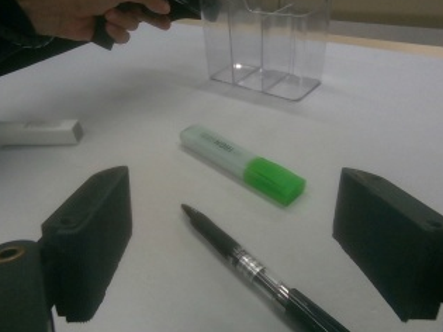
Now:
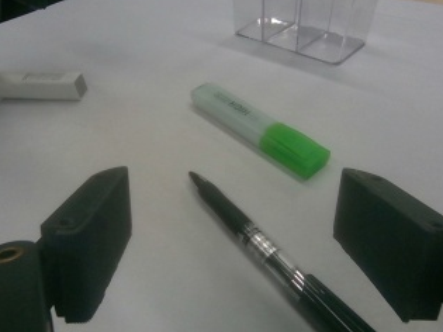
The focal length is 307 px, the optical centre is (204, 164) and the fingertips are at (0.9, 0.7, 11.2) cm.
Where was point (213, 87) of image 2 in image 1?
[198, 129]
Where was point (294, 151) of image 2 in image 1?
[274, 181]
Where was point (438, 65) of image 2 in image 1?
[384, 99]
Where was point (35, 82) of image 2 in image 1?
[36, 129]
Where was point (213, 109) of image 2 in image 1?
[200, 147]
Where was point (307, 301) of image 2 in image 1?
[292, 313]
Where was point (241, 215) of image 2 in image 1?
[229, 240]
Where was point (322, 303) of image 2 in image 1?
[305, 312]
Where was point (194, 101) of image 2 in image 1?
[183, 142]
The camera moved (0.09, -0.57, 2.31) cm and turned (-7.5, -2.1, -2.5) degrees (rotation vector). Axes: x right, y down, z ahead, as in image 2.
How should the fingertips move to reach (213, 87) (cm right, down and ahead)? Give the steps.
Match in image 1: (198, 129)
Lens distortion: small
Corrected for the turn = (198, 129) rotated by (7.5, 2.1, 2.5) degrees = (212, 87)
Parallax in x = 212 − 213 = -1 px, too small to triangulate
Depth ≈ 24.7 cm
Right of the camera = (x − centre x) × depth ÷ focal length = (213 − 204) × 24.7 ÷ 307 = 0.7 cm
Down from the camera = (y − centre y) × depth ÷ focal length = (87 − 164) × 24.7 ÷ 307 = -6.2 cm
From the fingertips = (right, down, depth) − fingertips = (0.7, -6.2, 24.7) − (0.9, 0.7, 11.2) = (-0.2, -6.9, 13.5) cm
If I closed now, would that point be between the fingertips? no
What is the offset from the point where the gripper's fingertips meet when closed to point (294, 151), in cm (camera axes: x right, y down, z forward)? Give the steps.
Match in image 1: (274, 181)
Lens distortion: small
Corrected for the turn = (274, 181) rotated by (7.5, 2.1, 2.5) degrees = (286, 144)
Parallax in x = 286 − 294 = -8 px, too small to triangulate
Depth ≈ 19.1 cm
Right of the camera = (x − centre x) × depth ÷ focal length = (294 − 204) × 19.1 ÷ 307 = 5.6 cm
Down from the camera = (y − centre y) × depth ÷ focal length = (151 − 164) × 19.1 ÷ 307 = -0.8 cm
From the fingertips = (right, down, depth) − fingertips = (5.6, -0.8, 19.1) − (0.9, 0.7, 11.2) = (4.7, -1.5, 7.9) cm
If I closed now, would that point be between the fingertips? no
